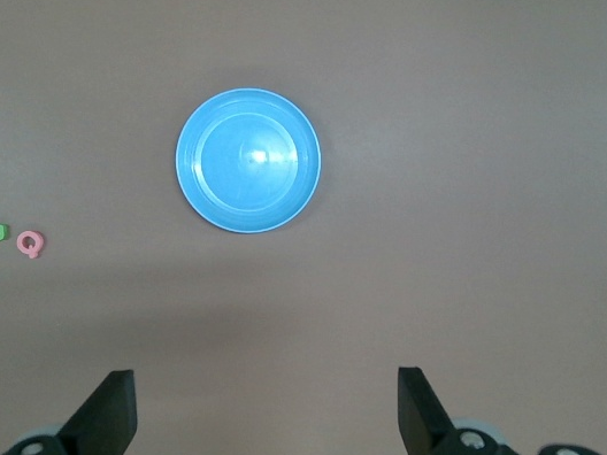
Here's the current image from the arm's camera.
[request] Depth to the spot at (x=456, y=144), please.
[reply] 643 mm
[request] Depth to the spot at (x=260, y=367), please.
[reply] 650 mm
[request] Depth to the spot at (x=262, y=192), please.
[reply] 628 mm
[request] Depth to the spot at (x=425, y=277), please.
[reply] 655 mm
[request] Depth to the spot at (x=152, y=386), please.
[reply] 644 mm
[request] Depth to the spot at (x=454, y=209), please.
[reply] 650 mm
